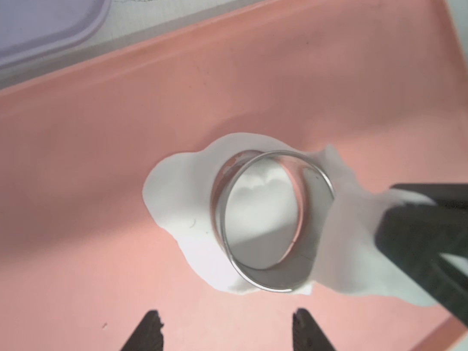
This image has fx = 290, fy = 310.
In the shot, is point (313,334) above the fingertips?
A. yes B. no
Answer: B. no
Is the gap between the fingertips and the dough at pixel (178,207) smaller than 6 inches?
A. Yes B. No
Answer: A. Yes
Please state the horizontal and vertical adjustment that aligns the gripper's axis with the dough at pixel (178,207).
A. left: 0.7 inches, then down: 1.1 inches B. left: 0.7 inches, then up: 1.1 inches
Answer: A. left: 0.7 inches, then down: 1.1 inches
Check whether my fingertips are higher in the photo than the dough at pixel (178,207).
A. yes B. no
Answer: B. no
